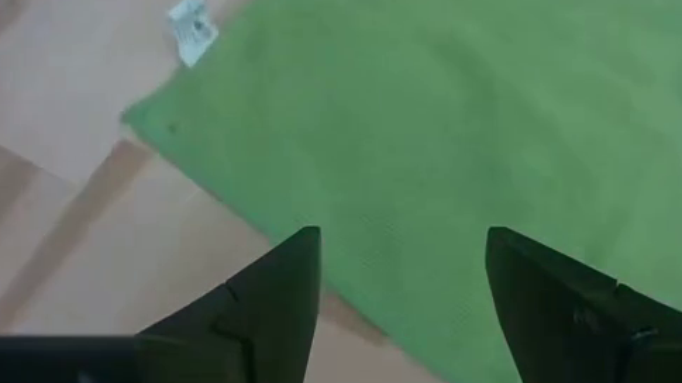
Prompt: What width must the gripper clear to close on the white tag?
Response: 19 millimeters

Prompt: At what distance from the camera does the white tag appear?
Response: 215 millimeters

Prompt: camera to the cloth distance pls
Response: 219 millimeters

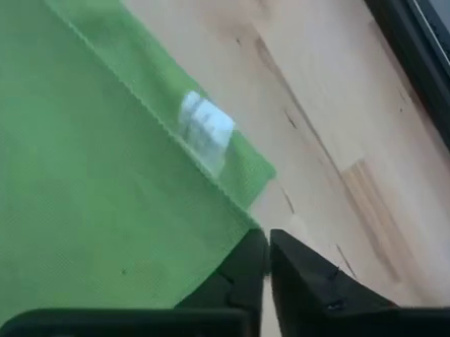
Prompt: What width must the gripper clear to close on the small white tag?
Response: 44 millimeters

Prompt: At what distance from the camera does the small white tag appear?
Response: 214 millimeters

